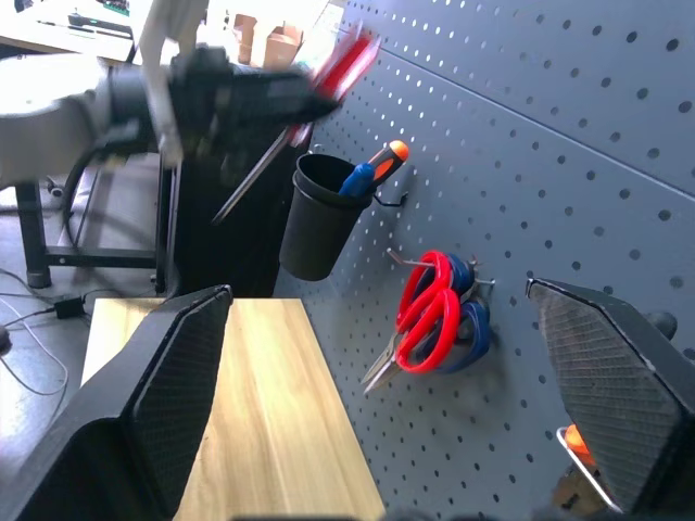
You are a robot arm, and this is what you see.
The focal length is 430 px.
**Please report the distance between the lens and pixel (353, 422). Give it in metres.**
0.505 meters

**How far are the black cup at (318, 215) and pixel (560, 140) from each other? Give it in metres.**
0.222 meters

**How far is pixel (560, 140) from me, looking through this camera? Give it in metres.**
0.264 meters

**Check which of pixel (620, 173) and the black cup at (318, 215) is farther from the camera.**
The black cup at (318, 215)

**Quick check: how far is pixel (353, 422) from pixel (232, 99)? Give it in metres.**
0.388 meters

**As seen in the photo, which lies farther from the camera: pixel (40, 126) or pixel (366, 426)?**
Pixel (366, 426)

